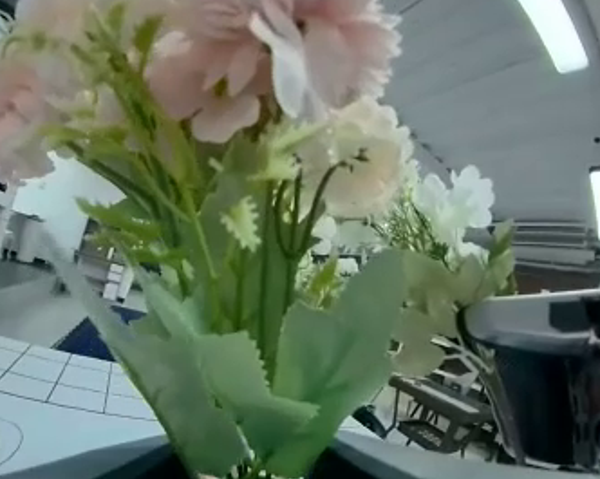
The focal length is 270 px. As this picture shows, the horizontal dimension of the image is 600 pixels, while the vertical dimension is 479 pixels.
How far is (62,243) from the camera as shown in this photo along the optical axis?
339.0cm

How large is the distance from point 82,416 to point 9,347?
21.1cm

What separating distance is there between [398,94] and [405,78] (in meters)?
0.209

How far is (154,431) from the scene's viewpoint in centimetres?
23.1

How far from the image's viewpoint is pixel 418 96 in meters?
2.340

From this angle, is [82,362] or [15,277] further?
[15,277]

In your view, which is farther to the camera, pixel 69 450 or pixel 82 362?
pixel 82 362

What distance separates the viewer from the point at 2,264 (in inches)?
102.78

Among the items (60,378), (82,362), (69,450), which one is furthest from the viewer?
(82,362)

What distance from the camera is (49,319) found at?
2354 mm

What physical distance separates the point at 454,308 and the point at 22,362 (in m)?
0.505

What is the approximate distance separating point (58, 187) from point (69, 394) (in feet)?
15.735

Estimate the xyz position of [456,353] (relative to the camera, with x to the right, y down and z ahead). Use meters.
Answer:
(0.107, 0.071, 0.163)

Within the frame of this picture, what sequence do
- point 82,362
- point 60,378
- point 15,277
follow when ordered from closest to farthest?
point 60,378
point 82,362
point 15,277

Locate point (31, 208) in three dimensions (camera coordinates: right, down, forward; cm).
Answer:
(-414.1, -72.2, 312.8)

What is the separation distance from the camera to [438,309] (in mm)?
170

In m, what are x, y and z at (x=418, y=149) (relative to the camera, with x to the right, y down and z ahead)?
(1.262, -0.982, 2.897)

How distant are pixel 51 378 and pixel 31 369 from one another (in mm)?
36

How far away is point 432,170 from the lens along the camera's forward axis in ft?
9.954

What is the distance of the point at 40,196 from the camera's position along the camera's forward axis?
320.5 centimetres

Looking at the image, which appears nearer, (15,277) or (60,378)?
(60,378)

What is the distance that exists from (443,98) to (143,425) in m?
2.864

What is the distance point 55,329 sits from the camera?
2196 millimetres
